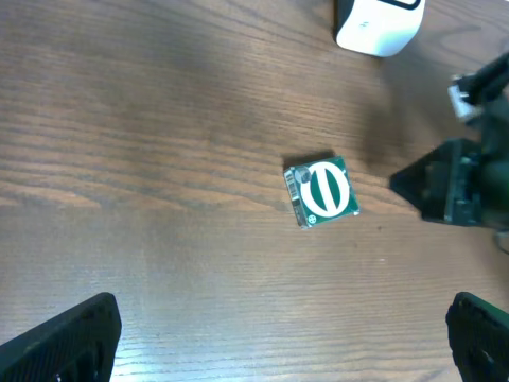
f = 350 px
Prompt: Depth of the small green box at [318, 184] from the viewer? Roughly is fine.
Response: 35 centimetres

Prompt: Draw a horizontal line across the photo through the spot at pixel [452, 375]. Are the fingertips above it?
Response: yes

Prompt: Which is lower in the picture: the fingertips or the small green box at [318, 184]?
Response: the fingertips

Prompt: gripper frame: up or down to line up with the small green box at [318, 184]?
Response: down

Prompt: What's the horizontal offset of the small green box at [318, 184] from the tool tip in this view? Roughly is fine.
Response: right 4 centimetres

